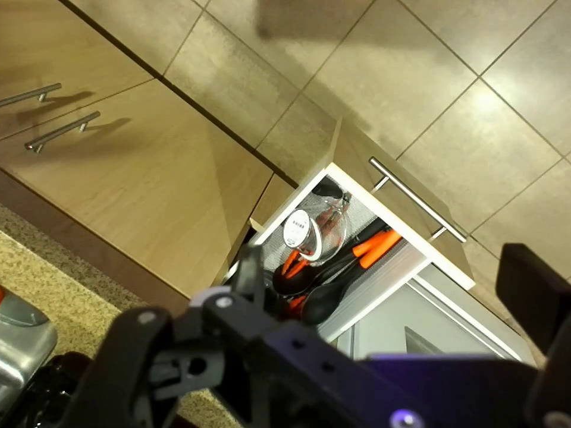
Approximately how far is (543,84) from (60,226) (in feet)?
4.214

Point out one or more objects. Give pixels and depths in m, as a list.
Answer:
- cabinet door [156, 178]: 0.939 m
- bar handle [418, 199]: 0.670 m
- floor [486, 100]: 1.283 m

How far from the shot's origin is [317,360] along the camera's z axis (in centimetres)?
8.7

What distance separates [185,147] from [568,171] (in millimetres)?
1151

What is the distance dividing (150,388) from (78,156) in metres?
0.839

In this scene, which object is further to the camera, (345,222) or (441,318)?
(441,318)

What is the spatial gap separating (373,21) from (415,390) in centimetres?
132.0

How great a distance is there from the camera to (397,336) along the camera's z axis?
105.6 centimetres

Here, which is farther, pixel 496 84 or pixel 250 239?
pixel 496 84

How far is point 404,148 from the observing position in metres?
1.386

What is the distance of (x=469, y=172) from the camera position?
4.553 feet

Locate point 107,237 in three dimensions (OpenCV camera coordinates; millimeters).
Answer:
(-291, 39, 729)

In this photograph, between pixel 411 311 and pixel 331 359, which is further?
pixel 411 311

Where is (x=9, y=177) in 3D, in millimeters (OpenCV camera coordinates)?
(-425, -57, 691)

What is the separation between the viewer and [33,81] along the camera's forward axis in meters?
0.917

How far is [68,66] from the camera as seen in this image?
1.051m

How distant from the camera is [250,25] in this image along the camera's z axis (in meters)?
1.304

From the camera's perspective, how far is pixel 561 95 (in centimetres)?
123.9
